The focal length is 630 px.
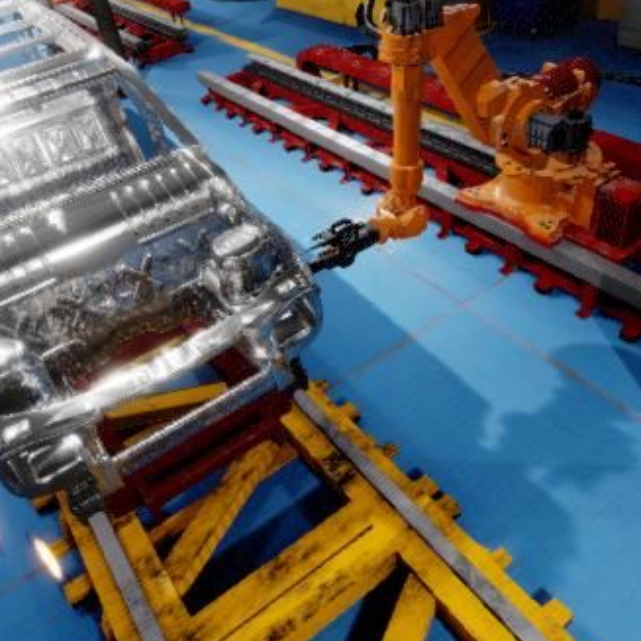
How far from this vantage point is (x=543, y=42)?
7.83 metres

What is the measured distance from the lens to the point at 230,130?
23.1ft

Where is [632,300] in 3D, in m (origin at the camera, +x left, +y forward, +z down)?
(-1.84, 3.70, -0.12)

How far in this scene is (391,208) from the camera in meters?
3.62

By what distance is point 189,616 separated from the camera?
8.99ft

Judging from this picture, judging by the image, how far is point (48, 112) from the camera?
5262mm

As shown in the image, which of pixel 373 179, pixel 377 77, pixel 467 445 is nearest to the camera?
pixel 467 445

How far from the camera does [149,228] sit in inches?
134

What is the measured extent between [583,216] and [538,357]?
976mm

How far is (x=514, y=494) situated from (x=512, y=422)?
1.51 ft

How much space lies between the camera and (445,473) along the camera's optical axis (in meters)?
3.34

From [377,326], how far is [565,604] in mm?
2013

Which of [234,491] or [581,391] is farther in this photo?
[581,391]

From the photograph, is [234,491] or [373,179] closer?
[234,491]

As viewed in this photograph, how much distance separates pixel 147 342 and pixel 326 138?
109 inches

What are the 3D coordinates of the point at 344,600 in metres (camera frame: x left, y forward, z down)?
(-0.10, 2.77, 1.20)

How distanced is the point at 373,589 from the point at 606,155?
10.9 ft

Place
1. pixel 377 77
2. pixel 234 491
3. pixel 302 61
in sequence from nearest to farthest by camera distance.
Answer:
pixel 234 491
pixel 377 77
pixel 302 61

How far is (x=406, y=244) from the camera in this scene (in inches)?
194

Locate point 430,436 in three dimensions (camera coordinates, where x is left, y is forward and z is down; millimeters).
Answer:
(-611, 3531, 636)

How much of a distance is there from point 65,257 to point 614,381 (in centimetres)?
311

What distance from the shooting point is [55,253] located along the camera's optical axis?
320 centimetres

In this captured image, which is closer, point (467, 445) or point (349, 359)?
point (467, 445)
